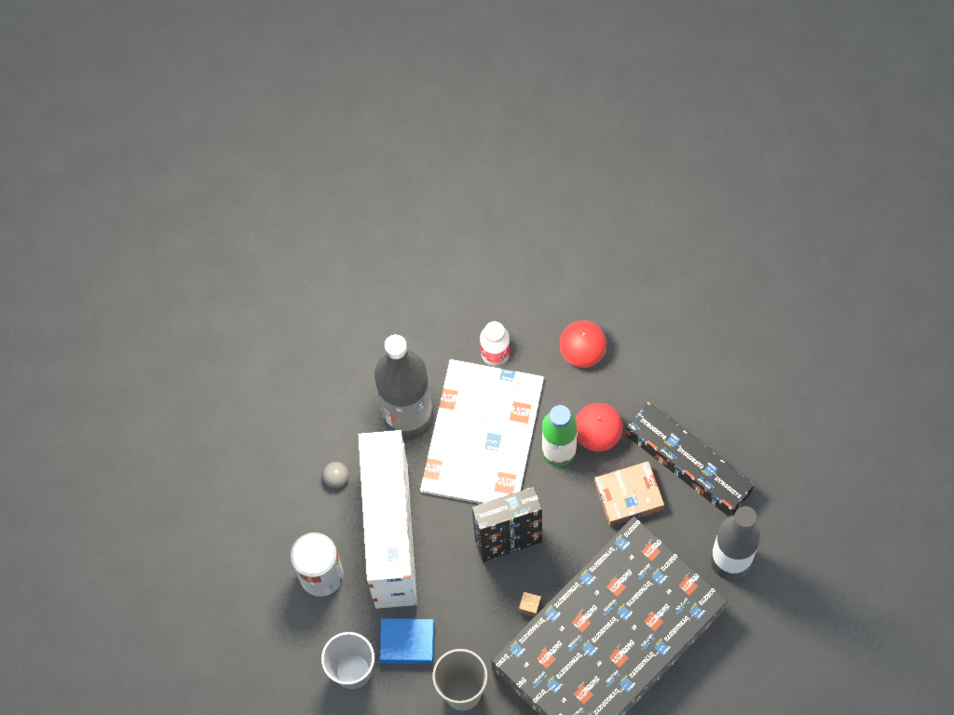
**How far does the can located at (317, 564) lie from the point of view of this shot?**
Maybe 2.89 meters.

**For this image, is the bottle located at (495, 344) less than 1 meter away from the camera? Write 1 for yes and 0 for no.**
0

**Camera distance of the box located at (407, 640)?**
Depth: 2.95 meters.

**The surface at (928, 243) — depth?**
It's 3.18 meters away.

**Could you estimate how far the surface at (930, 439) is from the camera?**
Maybe 3.06 meters.

